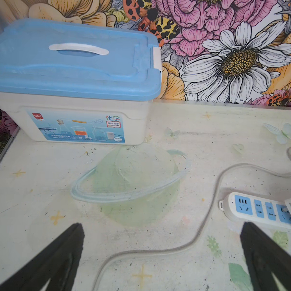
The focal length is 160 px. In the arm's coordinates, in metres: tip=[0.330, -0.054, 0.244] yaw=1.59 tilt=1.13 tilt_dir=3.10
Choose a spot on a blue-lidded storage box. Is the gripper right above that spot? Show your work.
Blue-lidded storage box: pixel (57, 63)
Spot straight below the gripper: (147, 262)
Gap right in the image ≈ -0.189 m
Gap up in the image ≈ 0.274 m
Image right, in the arm's axes = (cos(yaw), sin(yaw)) = (cos(1.59), sin(1.59)) = (-0.019, 1.000)
Image up, in the arm's axes = (-sin(yaw), cos(yaw)) = (-1.000, -0.019)
Move = gap right × image right + gap up × image up = -0.189 × (-0.019, 1.000) + 0.274 × (-1.000, -0.019) = (-0.270, -0.194) m
Goal = tip + move = (0.330, -0.054) + (-0.270, -0.194) = (0.060, -0.248) m
Length of the move = √((-0.270)² + (-0.194)²) = 0.332 m
Lined up (within 0.02 m)? 0.332 ≥ 0.02, so no
